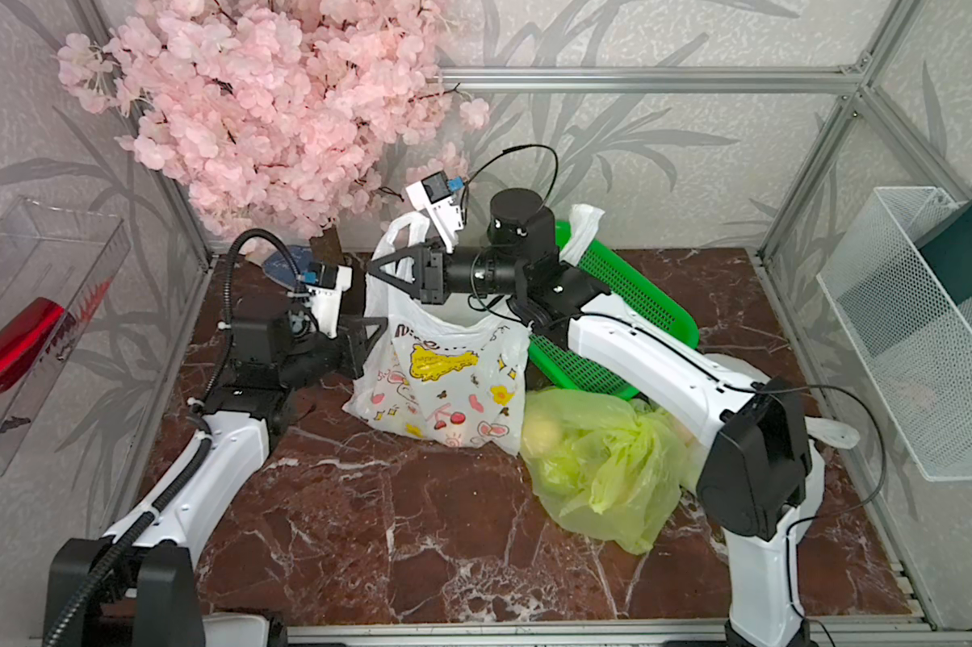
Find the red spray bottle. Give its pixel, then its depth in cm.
(8, 356), 64.3 cm
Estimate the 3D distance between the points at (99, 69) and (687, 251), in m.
1.065
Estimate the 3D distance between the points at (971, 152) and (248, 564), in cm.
114.4
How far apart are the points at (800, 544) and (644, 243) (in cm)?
64.6
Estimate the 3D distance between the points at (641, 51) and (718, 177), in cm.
32.1
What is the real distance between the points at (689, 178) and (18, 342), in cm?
109.0
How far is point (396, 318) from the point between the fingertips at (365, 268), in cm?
8.2
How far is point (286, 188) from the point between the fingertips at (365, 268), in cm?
19.7
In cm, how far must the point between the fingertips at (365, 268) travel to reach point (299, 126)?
22.3
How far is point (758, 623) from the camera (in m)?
0.627
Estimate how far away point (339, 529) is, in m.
0.874
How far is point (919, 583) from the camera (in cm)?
86.5
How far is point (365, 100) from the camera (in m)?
0.743
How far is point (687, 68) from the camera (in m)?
0.973
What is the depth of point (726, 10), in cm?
90.7
